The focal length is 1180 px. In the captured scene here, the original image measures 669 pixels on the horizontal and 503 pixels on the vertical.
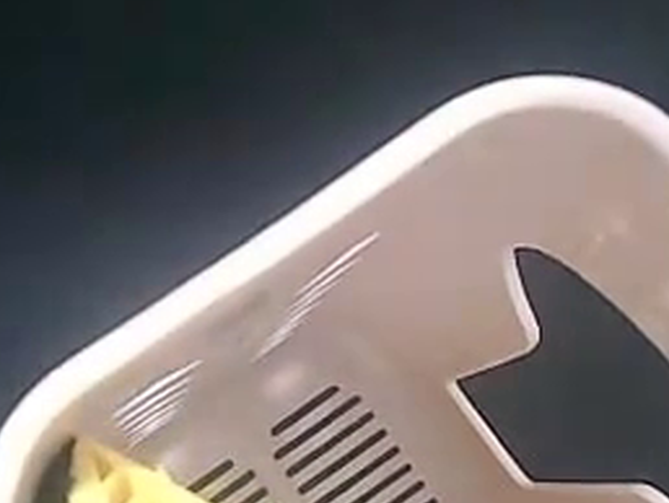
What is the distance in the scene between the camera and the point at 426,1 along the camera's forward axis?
0.287 metres

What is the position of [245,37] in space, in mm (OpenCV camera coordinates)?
(-21, -49, 274)

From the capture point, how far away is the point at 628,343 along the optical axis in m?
0.281

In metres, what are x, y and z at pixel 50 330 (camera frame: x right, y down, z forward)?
(-0.061, 0.017, 0.248)

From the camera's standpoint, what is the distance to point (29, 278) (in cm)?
24.9

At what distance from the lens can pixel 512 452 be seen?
0.882ft

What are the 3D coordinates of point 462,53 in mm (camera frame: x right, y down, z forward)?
(29, -46, 286)

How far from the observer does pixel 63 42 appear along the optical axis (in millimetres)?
263

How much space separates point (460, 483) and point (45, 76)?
0.129m

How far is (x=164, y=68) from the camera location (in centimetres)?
26.7

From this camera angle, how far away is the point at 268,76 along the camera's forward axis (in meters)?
0.273

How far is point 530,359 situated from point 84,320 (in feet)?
0.329

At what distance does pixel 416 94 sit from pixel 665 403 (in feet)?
0.292

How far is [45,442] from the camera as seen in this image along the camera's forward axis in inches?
4.60

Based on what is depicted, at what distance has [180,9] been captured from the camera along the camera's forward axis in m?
0.271
